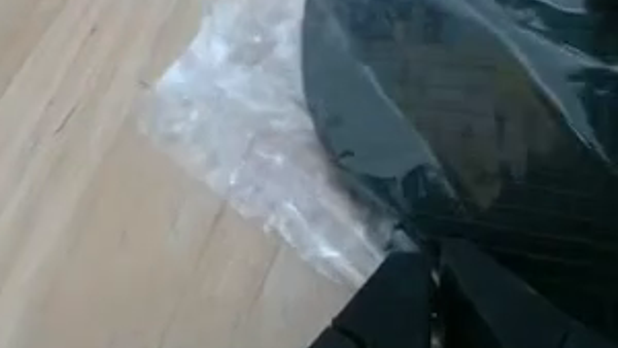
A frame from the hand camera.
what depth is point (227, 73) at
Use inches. 4.6 in
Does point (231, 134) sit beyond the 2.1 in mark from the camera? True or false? True
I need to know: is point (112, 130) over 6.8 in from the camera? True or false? False
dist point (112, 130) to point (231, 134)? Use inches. 0.8 in
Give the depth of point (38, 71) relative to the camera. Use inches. 4.6 in
